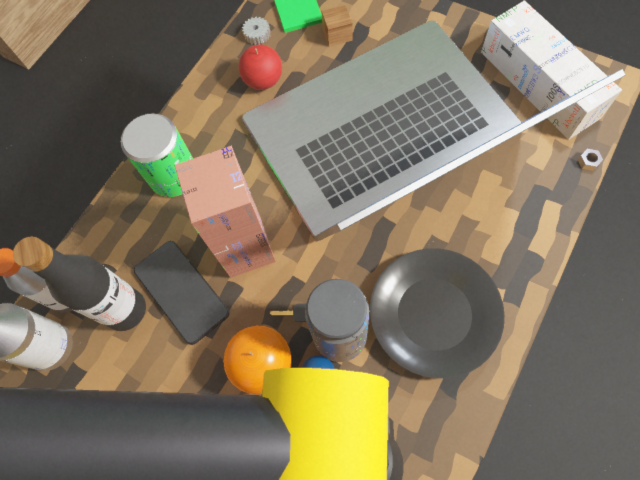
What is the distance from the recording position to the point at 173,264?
0.741m

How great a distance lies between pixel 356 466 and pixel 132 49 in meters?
1.757

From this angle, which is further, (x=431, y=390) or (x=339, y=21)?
(x=339, y=21)

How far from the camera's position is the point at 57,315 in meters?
0.733

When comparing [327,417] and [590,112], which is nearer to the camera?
[327,417]

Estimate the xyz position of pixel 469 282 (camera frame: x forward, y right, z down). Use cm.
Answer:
(70.5, 19.6, 5.6)

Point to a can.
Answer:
(155,152)

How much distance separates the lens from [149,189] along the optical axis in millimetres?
796

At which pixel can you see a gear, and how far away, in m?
(256, 30), 0.871 m

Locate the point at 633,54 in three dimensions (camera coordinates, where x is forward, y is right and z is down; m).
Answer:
(1.637, 0.954, -0.565)

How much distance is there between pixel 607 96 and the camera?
72.7cm

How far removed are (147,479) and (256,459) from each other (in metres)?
0.059

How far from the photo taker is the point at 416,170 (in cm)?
76.7

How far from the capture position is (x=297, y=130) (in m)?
0.803

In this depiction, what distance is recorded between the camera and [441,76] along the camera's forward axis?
821 millimetres

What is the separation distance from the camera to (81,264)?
1.903 feet

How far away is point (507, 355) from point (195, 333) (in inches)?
15.79

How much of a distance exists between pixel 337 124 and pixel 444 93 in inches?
6.64

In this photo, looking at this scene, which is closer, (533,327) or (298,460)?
(298,460)
